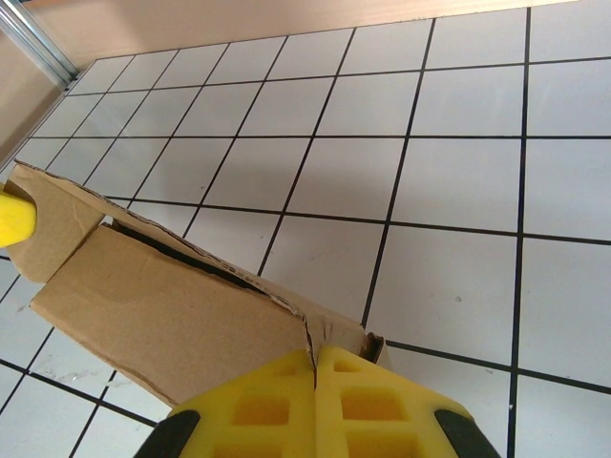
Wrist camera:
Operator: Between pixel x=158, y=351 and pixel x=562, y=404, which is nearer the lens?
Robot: pixel x=158, y=351
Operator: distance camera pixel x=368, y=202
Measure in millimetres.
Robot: 337
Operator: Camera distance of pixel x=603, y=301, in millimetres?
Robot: 240
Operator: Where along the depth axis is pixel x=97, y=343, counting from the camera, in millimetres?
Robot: 151
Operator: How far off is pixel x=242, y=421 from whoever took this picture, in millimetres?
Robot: 69
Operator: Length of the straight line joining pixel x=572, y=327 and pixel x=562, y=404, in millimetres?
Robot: 48
